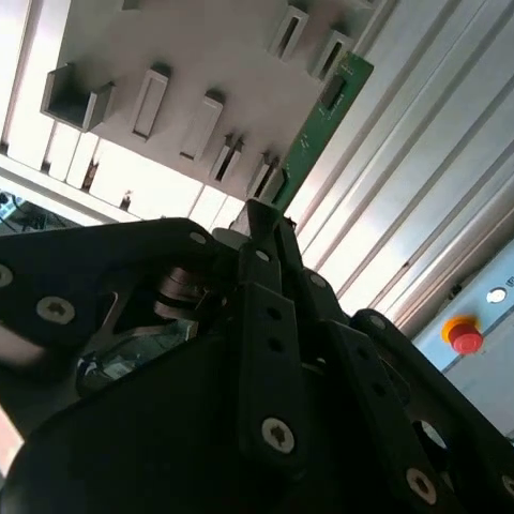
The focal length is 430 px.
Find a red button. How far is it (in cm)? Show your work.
Position in the image: (466, 339)
Edge pixels: (455, 325), (474, 351)
Apparent size = sqrt((474 - 455)^2 + (351 - 325)^2) = 32 px
True size: about 3.1 cm
Depth = focal length * true size / apparent size = 430 * 3.1 / 32 = 41.7 cm
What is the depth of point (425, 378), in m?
0.107
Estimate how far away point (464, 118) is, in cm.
35.2
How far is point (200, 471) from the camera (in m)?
0.062
